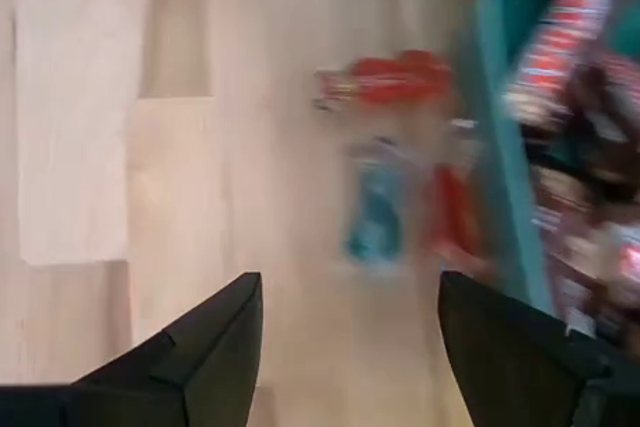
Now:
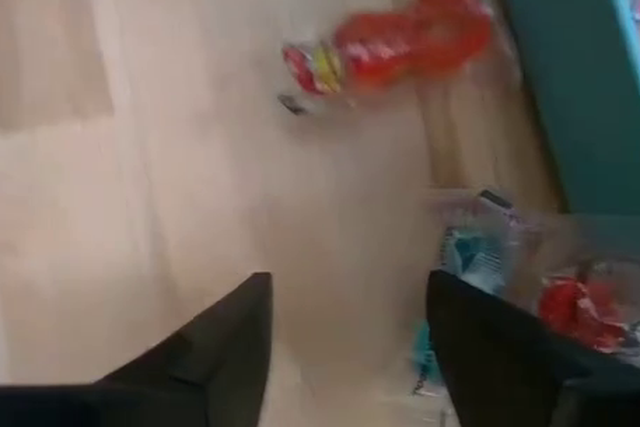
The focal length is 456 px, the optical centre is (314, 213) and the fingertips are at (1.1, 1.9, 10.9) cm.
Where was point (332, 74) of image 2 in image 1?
[348, 91]
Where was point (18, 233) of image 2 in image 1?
[146, 160]
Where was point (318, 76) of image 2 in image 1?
[339, 91]
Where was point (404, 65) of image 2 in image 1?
[391, 94]
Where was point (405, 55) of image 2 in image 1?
[392, 88]
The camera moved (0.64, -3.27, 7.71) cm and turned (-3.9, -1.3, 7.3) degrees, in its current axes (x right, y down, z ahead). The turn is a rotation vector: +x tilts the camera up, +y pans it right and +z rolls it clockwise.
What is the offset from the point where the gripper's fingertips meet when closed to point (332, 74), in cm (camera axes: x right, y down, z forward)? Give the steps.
Match in image 1: (348, 91)
Lens distortion: small
With the camera's turn undone = (348, 91) rotated by (3.9, 1.3, -7.3) degrees = (341, 53)
Disparity in y = 53 − 74 = -21 px
Pixels from centre = 53 − 213 = -160 px
Depth = (focal length × move down − pixels from centre × move ahead) / disparity = (456 × (-3.27) − (-160) × 7.71) / (-21) = (-1491.12 − (-1233.6)) / (-21) = -257.52 / (-21) = 12.3 cm
Right of the camera = (x − centre x) × depth / focal length = (332 − 314) × 12.3 / 456 = 0.5 cm
Down from the camera = (y − centre y) × depth / focal length = (74 − 213) × 12.3 / 456 = -3.7 cm
Offset = (right, down, depth) − fingertips = (0.5, -3.7, 12.3) − (1.1, 1.9, 10.9) = (-0.6, -5.6, 1.4) cm
Would the fingertips close on that exact spot? no
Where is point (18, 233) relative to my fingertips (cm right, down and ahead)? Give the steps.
Match in image 1: (146, 160)
Lens distortion: small
With the camera's turn undone = (146, 160) rotated by (3.9, 1.3, -7.3) degrees = (149, 150)
Disparity in x = 149 − 18 = 131 px
Pixels from centre = 149 − 314 = -165 px
Depth = (focal length × move right − pixels from centre × move ahead) / disparity = (456 × 0.64 − (-165) × 7.71) / 131 = (291.84 − (-1272.15)) / 131 = 1563.99 / 131 = 11.9 cm
Right of the camera = (x − centre x) × depth / focal length = (18 − 314) × 11.9 / 456 = -7.7 cm
Down from the camera = (y − centre y) × depth / focal length = (233 − 213) × 11.9 / 456 = 0.5 cm
Offset = (right, down, depth) − fingertips = (-7.7, 0.5, 11.9) − (1.1, 1.9, 10.9) = (-8.8, -1.4, 1.0) cm
Would the fingertips close on that exact spot? no
